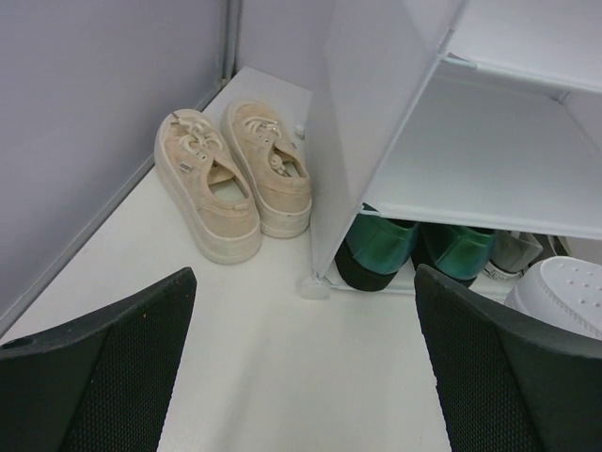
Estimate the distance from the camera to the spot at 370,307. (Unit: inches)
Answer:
18.1 inches
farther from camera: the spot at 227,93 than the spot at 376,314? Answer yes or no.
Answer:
yes
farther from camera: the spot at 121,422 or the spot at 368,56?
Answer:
the spot at 368,56
